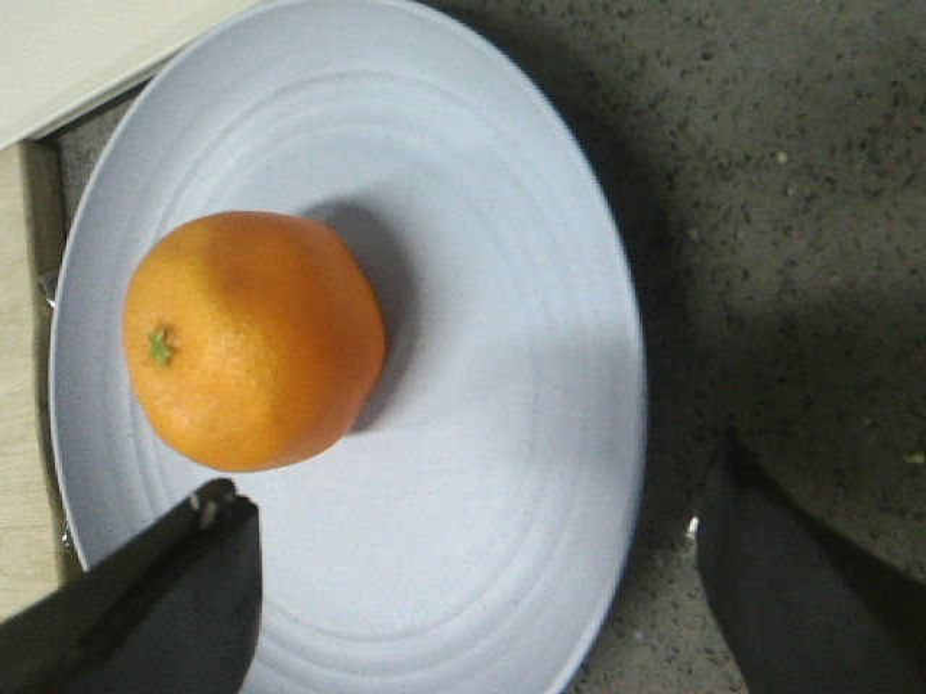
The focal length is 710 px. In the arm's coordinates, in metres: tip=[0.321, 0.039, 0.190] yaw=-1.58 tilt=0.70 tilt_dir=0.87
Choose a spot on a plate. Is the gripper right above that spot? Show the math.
Plate: pixel (444, 550)
Where the gripper would land: (607, 479)
Error right in the picture: about -0.060 m
Error up in the picture: about -0.027 m
Picture right, in the arm's axes = (cos(yaw), sin(yaw)) = (cos(-1.58), sin(-1.58)) = (-0.009, -1.000)
Picture up, in the arm's axes = (-sin(yaw), cos(yaw)) = (1.000, -0.009)
Move = error right * picture right + error up * picture up = -0.060 * (-0.009, -1.000) + (-0.027) * (1.000, -0.009) = (-0.026, 0.060) m
New position = tip + move = (0.321, 0.039) + (-0.026, 0.060) = (0.295, 0.099) m
Distance to move = sqrt((-0.026)^2 + 0.060^2) = 0.065 m
Lined up (within 0.02 m)? 0.065 >= 0.02, so no
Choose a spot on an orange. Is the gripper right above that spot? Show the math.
Orange: pixel (255, 333)
Where the gripper would land: (607, 479)
Error right in the picture: about -0.074 m
Error up in the picture: about 0.036 m
Picture right, in the arm's axes = (cos(yaw), sin(yaw)) = (cos(-1.58), sin(-1.58)) = (-0.009, -1.000)
Picture up, in the arm's axes = (-sin(yaw), cos(yaw)) = (1.000, -0.009)
Move = error right * picture right + error up * picture up = -0.074 * (-0.009, -1.000) + 0.036 * (1.000, -0.009) = (0.037, 0.074) m
New position = tip + move = (0.321, 0.039) + (0.037, 0.074) = (0.358, 0.113) m
Distance to move = sqrt(0.037^2 + 0.074^2) = 0.083 m
Lined up (within 0.02 m)? 0.083 >= 0.02, so no
